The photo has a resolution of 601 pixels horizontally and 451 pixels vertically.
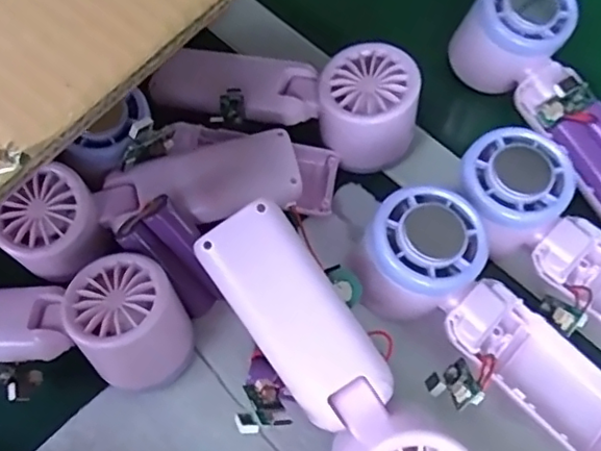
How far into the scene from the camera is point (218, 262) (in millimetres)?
266

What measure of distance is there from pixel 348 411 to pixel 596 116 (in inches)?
9.60

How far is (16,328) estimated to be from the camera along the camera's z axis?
29.8 cm

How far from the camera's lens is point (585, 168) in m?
0.398

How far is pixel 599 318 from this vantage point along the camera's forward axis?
0.340 metres

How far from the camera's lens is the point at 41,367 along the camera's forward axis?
30.6 centimetres

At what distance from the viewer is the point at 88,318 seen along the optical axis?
0.279 m

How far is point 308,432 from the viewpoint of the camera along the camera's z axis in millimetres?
303

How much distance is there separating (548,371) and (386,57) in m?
0.189

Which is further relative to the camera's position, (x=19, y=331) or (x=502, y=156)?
(x=502, y=156)

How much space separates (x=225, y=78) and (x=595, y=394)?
26.6 centimetres

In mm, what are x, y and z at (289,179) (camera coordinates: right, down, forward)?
(-8, -24, 335)

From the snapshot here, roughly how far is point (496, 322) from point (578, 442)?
7.2cm

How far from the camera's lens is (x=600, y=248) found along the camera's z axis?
1.185 ft

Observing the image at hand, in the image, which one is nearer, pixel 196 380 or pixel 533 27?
pixel 196 380

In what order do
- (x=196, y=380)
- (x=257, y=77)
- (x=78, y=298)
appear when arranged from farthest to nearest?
(x=257, y=77), (x=196, y=380), (x=78, y=298)

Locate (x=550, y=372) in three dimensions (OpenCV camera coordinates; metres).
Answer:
(0.126, 0.076, 0.332)

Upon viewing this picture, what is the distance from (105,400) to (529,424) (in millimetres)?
220

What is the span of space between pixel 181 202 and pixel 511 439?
0.679ft

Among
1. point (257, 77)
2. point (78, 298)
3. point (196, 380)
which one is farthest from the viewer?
point (257, 77)

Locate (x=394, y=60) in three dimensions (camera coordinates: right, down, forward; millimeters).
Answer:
(49, -90, 363)

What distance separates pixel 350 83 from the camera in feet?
1.178

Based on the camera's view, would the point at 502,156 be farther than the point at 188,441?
Yes
